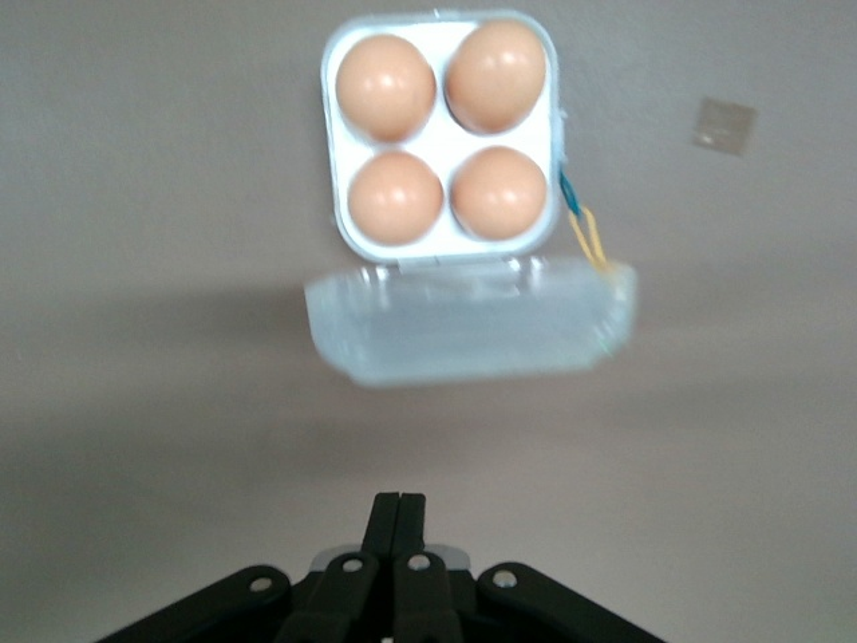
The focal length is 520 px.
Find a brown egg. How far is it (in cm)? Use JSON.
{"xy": [498, 188], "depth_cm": 21.7}
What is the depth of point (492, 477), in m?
0.309
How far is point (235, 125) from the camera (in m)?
0.250
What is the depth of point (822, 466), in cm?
32.1
